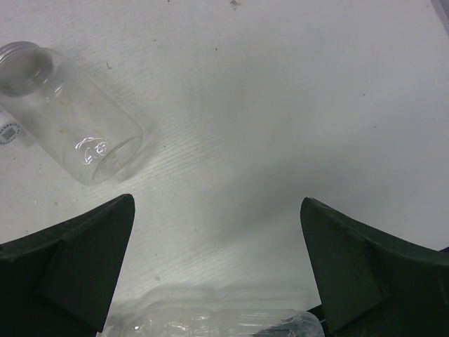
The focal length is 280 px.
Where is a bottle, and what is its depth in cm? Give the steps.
Position in the image: (85, 131)
Endpoints: (33, 137), (88, 79)
Span in the image = sqrt((88 - 33)^2 + (137 - 79)^2) = 80 px
Actual span: about 7.7 cm
Depth = focal length * actual span / span in the image = 280 * 7.7 / 80 = 26.9 cm
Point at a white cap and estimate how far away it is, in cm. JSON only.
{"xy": [11, 128], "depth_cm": 25.4}
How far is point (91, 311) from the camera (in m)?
0.101
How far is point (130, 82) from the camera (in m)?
0.278
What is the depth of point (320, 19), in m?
0.275
